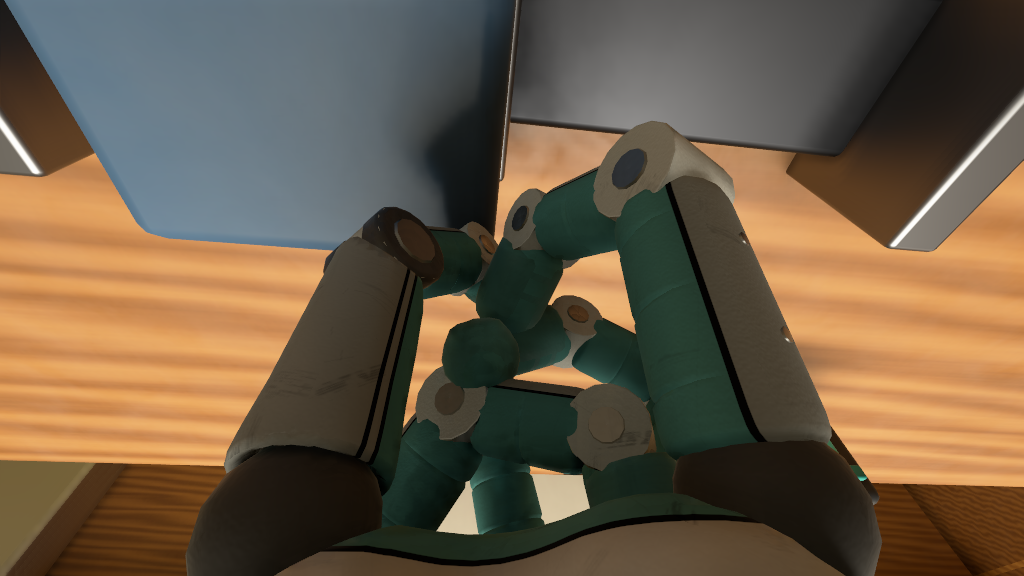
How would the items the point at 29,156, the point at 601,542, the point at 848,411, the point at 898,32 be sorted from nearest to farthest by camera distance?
the point at 601,542 < the point at 29,156 < the point at 898,32 < the point at 848,411

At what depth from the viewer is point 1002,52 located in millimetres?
135

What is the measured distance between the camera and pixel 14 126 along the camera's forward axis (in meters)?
0.13

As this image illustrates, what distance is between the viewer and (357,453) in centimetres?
4.5

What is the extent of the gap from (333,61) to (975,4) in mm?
227

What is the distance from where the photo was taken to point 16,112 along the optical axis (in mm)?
131

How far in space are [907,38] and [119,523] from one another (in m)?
2.64

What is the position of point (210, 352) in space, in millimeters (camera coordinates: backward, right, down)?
(-322, -251, 54)

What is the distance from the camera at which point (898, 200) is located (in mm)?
166

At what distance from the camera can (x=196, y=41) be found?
85 mm

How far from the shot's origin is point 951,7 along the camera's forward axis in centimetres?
15.1

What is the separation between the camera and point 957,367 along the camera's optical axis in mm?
358

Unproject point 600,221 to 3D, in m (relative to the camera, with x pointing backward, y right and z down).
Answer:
(-0.073, 0.017, -0.013)

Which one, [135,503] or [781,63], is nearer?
[781,63]

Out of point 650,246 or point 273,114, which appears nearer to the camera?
point 650,246

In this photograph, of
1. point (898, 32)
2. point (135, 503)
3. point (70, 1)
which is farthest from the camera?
point (135, 503)

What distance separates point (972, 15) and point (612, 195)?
0.19 meters

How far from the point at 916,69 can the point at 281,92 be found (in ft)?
0.79

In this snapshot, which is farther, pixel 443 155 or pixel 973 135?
pixel 973 135

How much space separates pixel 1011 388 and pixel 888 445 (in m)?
0.12

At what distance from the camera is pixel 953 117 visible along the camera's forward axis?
148 mm

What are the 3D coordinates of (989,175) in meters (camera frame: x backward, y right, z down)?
(-0.147, 0.182, -0.043)

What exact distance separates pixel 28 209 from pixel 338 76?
11.48 inches
